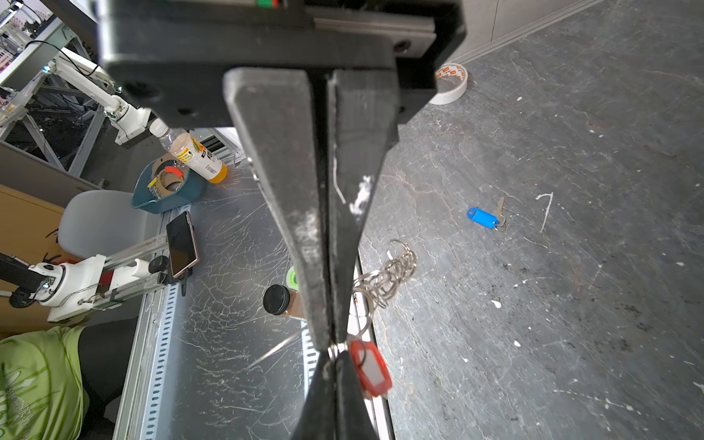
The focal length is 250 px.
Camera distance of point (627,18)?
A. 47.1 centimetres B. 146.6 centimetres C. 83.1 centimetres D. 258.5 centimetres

A

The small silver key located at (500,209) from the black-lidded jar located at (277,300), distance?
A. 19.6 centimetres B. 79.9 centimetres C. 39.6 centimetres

C

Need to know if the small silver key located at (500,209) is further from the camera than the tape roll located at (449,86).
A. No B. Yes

A

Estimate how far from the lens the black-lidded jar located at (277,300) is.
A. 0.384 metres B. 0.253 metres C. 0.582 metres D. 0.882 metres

A

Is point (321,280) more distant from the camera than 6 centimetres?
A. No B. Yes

B

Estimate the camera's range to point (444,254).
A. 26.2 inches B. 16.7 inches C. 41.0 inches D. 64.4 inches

B

